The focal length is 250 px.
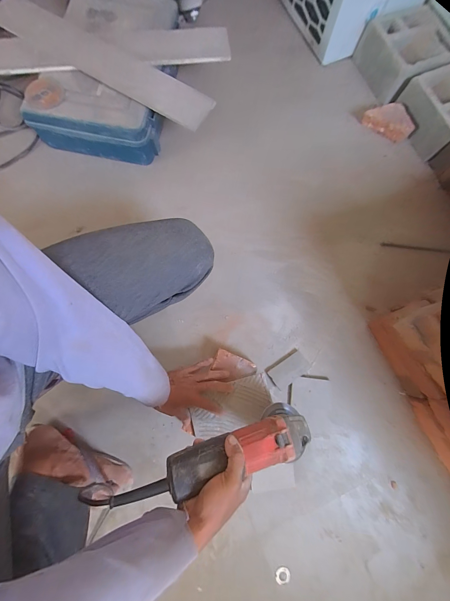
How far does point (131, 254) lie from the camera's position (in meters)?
0.360

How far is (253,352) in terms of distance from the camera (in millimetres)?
604

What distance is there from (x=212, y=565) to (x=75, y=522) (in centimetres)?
31.1

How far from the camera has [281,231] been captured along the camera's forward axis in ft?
2.218

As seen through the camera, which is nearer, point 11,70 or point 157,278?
point 157,278

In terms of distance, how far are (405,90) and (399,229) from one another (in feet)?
1.331

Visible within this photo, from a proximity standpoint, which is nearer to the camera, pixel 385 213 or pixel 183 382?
pixel 183 382

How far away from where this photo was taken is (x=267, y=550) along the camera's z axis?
0.516 metres

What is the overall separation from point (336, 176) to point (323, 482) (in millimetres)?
777

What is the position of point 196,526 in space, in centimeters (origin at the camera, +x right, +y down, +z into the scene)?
(-3.4, 26.6, 29.6)

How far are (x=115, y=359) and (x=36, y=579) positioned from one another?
218 millimetres

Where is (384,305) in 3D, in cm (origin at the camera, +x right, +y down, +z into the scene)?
(40.1, 1.2, 62.8)

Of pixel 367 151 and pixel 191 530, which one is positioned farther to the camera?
pixel 367 151

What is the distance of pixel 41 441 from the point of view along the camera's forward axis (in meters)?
0.489

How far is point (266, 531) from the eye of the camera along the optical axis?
0.521 metres

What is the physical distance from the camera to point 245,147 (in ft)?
2.185

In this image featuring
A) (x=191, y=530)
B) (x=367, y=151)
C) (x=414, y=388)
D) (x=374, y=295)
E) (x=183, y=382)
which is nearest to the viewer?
(x=191, y=530)

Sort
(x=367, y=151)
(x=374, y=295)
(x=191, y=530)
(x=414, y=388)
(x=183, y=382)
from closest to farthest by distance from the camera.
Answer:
(x=191, y=530), (x=183, y=382), (x=414, y=388), (x=374, y=295), (x=367, y=151)

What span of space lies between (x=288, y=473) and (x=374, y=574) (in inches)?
9.36

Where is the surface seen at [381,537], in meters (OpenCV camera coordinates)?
(0.325, 0.492, 0.520)

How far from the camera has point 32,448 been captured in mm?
471

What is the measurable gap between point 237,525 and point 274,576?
116mm

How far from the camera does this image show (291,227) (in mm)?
681
